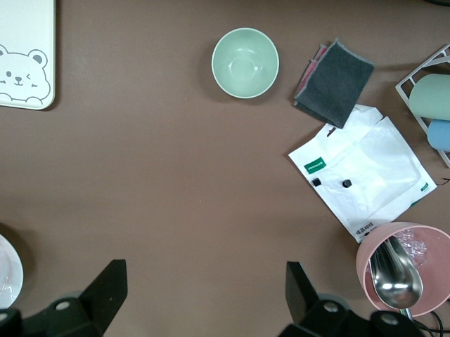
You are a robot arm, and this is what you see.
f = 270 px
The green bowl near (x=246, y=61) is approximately 12.0 centimeters in width.
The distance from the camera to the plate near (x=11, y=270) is 56.0 centimeters.
